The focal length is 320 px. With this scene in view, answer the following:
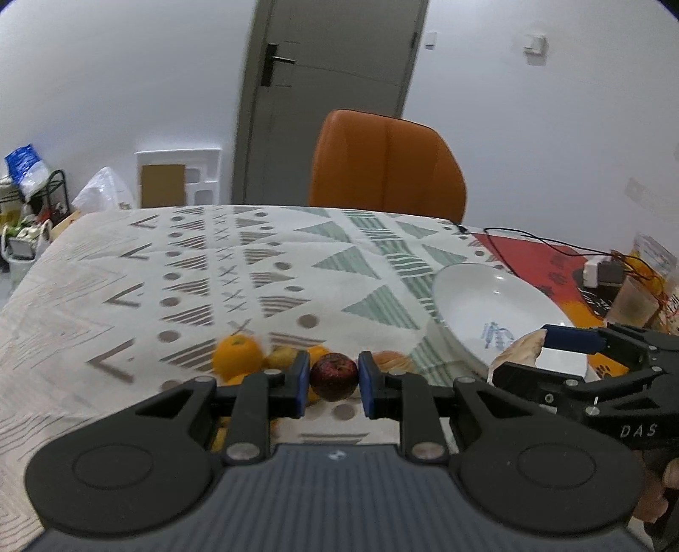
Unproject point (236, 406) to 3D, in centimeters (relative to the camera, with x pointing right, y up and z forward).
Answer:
(-2.7, -3.3, 7.7)

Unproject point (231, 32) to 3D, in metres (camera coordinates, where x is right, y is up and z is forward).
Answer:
(-0.512, 1.217, 1.107)

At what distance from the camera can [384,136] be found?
0.777 meters

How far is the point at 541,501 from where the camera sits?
0.038m

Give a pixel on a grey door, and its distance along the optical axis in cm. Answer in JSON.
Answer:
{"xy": [331, 85], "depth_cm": 142.6}

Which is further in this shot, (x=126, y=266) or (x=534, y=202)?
(x=534, y=202)

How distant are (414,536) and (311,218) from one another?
0.471 meters

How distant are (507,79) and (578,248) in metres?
0.711

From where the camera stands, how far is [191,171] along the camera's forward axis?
1453 mm

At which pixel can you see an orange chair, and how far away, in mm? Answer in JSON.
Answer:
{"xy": [386, 161], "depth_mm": 806}

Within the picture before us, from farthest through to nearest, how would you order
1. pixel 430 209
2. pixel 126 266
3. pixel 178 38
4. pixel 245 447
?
pixel 178 38
pixel 430 209
pixel 126 266
pixel 245 447

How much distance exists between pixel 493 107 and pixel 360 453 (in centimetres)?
135.6

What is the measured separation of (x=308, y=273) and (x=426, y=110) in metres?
1.467

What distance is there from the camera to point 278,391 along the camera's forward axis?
9.7 cm

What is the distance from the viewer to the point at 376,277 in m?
0.381

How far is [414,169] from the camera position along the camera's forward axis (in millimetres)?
828

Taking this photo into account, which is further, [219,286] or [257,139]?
[257,139]

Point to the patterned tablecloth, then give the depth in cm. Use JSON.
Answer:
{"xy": [127, 276], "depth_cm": 29.2}

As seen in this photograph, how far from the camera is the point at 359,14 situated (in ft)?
3.950

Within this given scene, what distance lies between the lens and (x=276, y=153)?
1.571m

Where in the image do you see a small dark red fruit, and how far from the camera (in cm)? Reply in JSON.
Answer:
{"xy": [333, 377], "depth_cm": 12.7}
